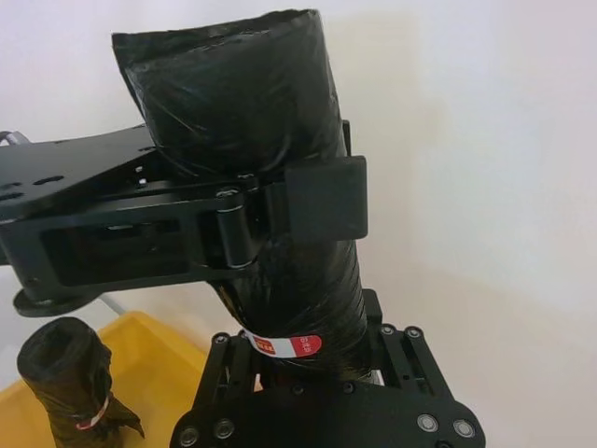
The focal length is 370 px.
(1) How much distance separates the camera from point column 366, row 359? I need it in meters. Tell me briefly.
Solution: Roughly 0.133 m.
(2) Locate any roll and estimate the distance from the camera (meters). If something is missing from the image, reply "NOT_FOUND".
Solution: column 247, row 103, 0.078 m
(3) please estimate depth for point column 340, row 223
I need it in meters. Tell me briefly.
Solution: The depth is 0.086 m.
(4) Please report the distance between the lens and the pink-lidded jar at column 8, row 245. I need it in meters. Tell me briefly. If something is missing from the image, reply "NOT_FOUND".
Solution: NOT_FOUND
